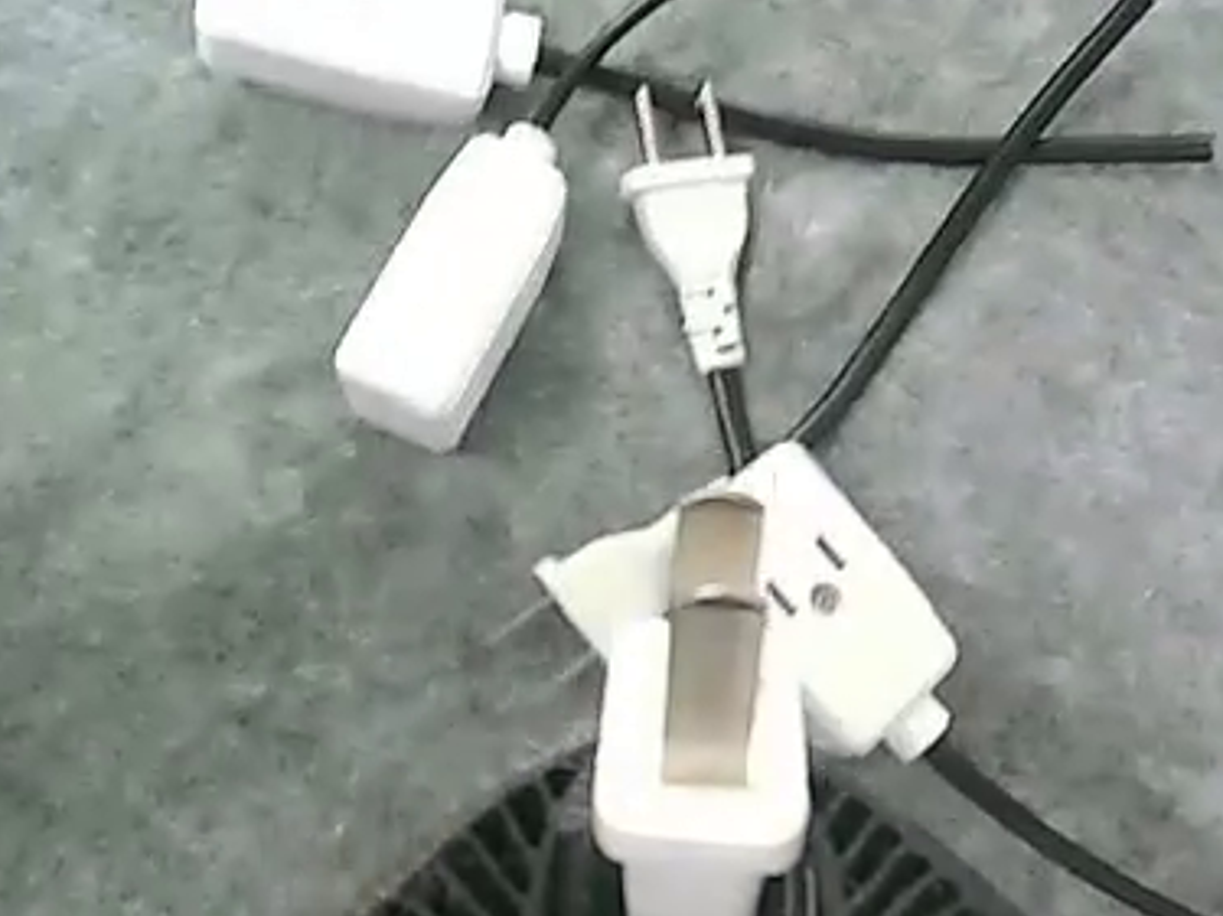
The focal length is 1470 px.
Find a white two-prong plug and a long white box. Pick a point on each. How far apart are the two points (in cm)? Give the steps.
White two-prong plug: at (693, 767), depth ≈ 12.1 cm
Long white box: at (451, 288), depth ≈ 24.0 cm
Offset across the image ≈ 7.8 cm
Depth offset = 24.0 − 12.1 = 11.9 cm
Straight-line distance = √(offset across the image² + depth offset²) = √(7.8² + 11.9²) = 14.2 cm
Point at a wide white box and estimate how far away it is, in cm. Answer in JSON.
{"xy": [347, 1], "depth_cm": 25.1}
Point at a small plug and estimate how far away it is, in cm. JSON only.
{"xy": [693, 216], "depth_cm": 26.9}
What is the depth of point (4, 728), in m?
0.246
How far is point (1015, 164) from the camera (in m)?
0.290
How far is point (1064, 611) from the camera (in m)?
0.281
